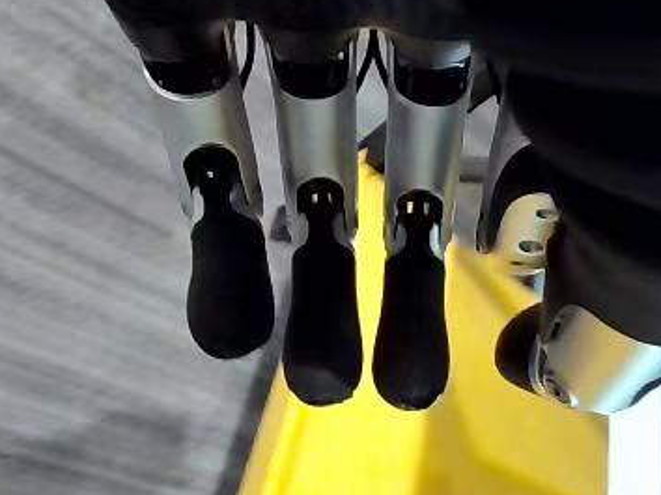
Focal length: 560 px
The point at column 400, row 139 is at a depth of 13 cm.
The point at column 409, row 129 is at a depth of 13 cm.
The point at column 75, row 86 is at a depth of 68 cm.
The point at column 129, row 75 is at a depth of 71 cm.
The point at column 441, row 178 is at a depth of 14 cm.
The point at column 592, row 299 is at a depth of 9 cm.
